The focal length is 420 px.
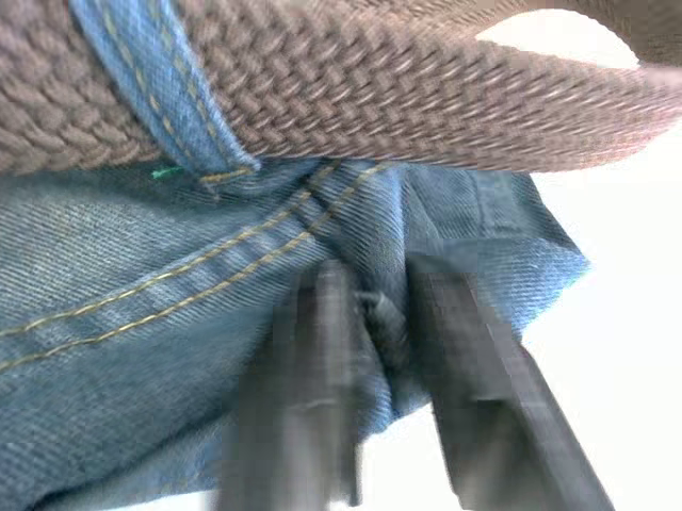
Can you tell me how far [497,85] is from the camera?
0.073m

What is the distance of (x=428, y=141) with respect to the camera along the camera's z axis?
0.086 meters

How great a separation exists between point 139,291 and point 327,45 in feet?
0.191

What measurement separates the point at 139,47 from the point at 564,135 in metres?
0.083

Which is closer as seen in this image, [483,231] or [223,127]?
[223,127]

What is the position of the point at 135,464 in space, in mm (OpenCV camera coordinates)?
(-38, 40, 75)

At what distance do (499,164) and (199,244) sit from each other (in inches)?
2.88

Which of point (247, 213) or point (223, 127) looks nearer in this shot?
point (223, 127)

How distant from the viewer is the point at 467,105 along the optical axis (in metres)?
0.076

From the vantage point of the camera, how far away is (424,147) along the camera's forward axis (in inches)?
3.49

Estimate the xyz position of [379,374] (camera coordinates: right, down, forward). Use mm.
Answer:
(8, 25, 84)

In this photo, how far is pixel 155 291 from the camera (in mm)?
82

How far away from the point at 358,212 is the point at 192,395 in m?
0.050

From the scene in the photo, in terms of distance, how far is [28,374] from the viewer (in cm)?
7.3

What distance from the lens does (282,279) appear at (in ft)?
0.297

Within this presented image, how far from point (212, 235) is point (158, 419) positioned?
3.8cm

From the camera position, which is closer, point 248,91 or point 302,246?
point 248,91

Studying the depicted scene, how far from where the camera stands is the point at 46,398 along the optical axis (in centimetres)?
7.3

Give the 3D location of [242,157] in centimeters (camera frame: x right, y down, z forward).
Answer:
(-1.8, -1.7, 7.6)

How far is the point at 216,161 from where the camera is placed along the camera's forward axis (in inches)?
2.94

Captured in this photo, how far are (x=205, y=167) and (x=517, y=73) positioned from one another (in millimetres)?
58
